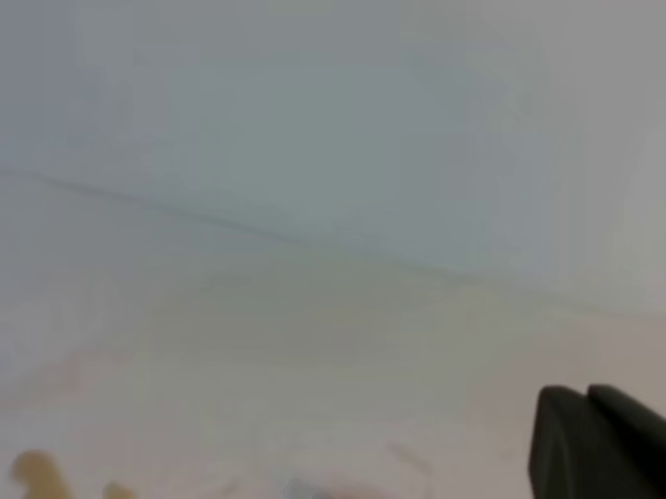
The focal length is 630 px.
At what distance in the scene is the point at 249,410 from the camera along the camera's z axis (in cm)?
44.9

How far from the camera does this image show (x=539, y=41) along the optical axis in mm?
415

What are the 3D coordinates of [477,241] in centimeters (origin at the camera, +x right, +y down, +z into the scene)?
(12.8, -2.2, 52.3)

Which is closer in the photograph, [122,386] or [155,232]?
[122,386]

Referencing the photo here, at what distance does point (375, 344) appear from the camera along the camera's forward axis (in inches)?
19.25

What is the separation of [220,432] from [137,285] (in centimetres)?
17.5

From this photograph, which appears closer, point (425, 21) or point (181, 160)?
point (425, 21)

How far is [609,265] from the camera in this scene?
48.8 centimetres

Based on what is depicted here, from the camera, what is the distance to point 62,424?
0.446 metres

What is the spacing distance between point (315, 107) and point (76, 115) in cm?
26.2

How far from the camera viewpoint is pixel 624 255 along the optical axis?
477 mm

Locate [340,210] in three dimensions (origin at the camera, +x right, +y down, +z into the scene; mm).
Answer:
(17, -51, 563)

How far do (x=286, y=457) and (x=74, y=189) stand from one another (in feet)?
1.299

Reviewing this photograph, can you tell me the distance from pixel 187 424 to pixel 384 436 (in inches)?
5.36

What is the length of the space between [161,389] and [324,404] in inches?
4.73

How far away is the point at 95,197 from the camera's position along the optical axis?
2.145ft

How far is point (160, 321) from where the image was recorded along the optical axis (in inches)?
20.29

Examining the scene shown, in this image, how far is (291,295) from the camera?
0.534 m

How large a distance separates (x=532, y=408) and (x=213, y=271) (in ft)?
0.932

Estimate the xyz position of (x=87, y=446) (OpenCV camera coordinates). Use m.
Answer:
(-0.158, 0.121, 0.432)

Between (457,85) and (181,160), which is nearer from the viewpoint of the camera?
(457,85)
